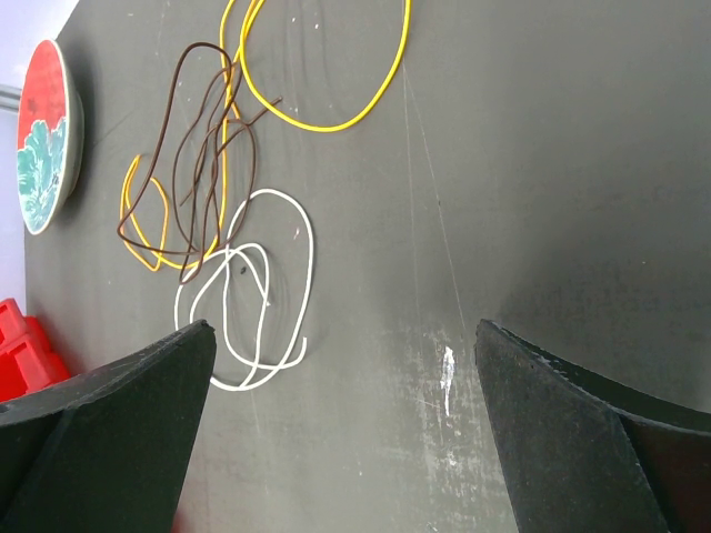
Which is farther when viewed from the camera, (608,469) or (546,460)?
(546,460)

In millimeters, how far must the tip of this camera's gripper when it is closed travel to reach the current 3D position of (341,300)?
59

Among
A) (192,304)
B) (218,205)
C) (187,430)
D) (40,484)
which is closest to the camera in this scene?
(40,484)

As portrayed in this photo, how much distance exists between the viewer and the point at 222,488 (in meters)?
0.28

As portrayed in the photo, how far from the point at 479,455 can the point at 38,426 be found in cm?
14.1

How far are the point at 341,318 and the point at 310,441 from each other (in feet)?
0.22

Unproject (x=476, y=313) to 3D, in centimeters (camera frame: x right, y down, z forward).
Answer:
(4.5, 1.6, 16.1)

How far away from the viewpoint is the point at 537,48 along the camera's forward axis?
0.15 m

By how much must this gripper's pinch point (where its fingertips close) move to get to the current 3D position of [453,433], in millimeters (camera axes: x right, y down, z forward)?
(42, 43, 18)

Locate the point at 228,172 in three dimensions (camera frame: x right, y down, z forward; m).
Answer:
(-0.080, -0.062, 0.275)

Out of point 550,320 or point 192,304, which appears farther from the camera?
point 192,304

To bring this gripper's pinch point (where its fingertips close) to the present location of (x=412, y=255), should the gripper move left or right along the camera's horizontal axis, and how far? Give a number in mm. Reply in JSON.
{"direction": "right", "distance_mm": 27}

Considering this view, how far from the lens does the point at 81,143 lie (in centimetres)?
46.2

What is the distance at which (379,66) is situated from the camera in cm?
19.4

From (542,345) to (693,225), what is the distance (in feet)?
0.18

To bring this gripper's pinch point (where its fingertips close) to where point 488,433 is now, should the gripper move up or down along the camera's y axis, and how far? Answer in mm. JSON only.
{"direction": "down", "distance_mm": 39}

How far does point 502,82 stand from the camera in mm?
155

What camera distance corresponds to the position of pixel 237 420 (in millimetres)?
266

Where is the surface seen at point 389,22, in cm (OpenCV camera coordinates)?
(1.5, -10.9, 19.0)

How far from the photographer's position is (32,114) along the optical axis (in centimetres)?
54.8

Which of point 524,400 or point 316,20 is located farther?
point 316,20

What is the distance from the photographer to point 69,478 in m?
0.07

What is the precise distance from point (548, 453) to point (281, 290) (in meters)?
0.17

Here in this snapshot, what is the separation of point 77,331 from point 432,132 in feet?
1.56

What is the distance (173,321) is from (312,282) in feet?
0.51

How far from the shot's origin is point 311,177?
222 millimetres

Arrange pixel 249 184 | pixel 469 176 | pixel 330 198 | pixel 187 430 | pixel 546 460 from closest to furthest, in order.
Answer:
pixel 546 460, pixel 187 430, pixel 469 176, pixel 330 198, pixel 249 184
